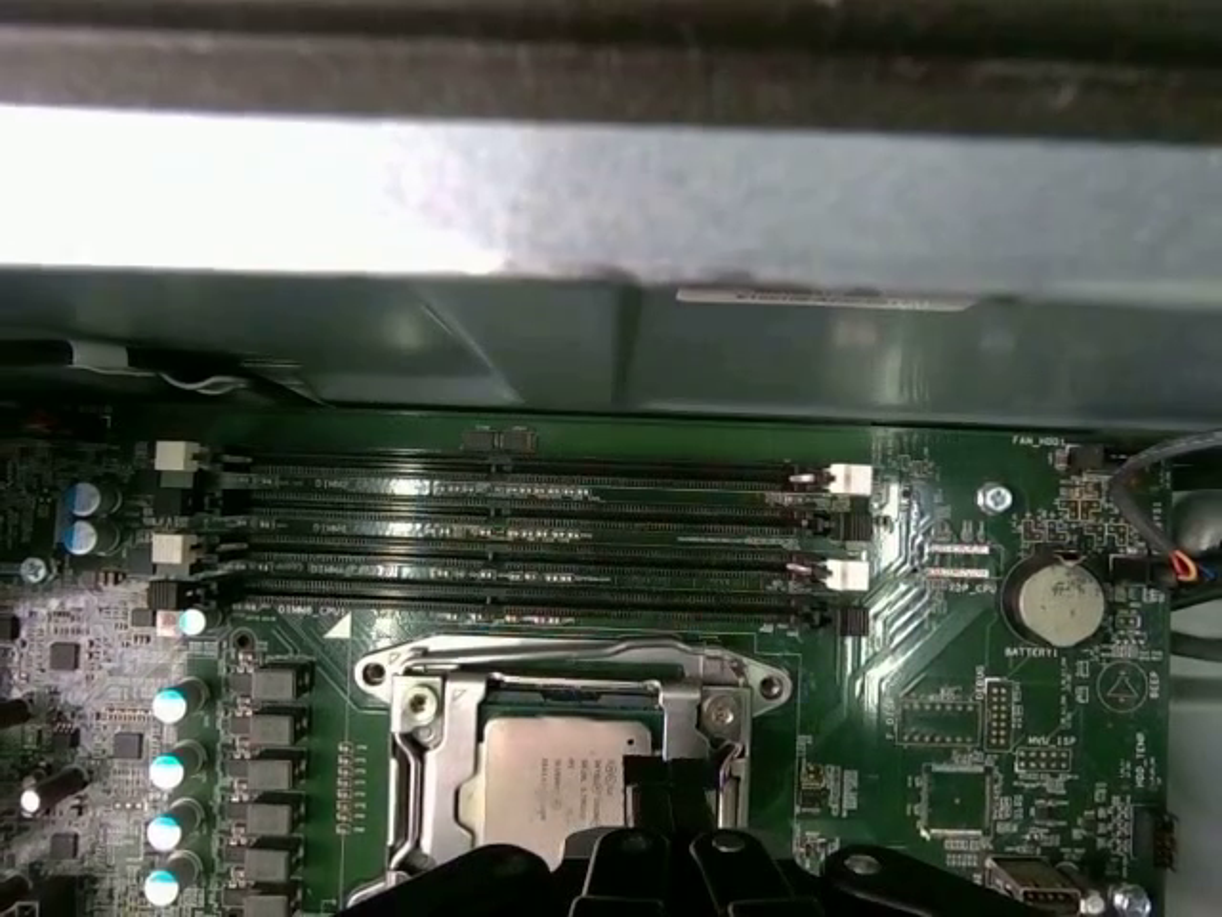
I need the width of the round coin battery located at <1054, 598>. Tell me briefly.
roughly 2.3 centimeters
What's the as-the-crow-flies distance from the cpu cover located at <457, 734> to the round coin battery located at <1054, 598>? Tell me briefly.
Around 14.1 centimeters.
